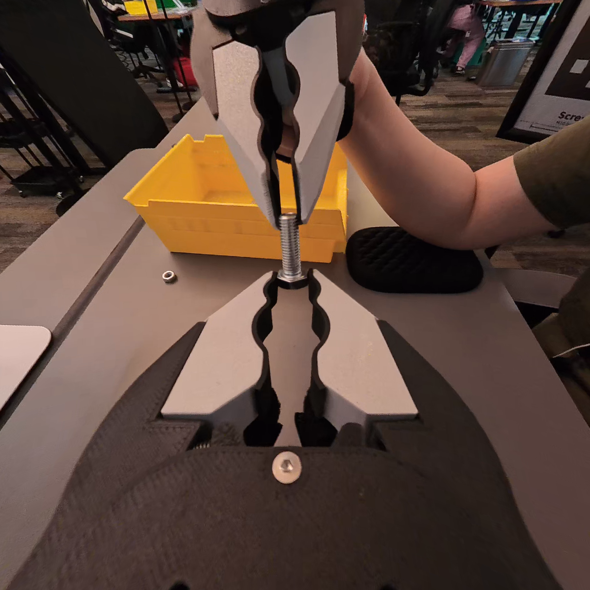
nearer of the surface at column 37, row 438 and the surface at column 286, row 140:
The surface at column 286, row 140.
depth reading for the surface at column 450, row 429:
0.060 m.
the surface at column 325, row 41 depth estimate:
0.118 m.
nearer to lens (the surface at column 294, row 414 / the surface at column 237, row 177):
The surface at column 294, row 414.
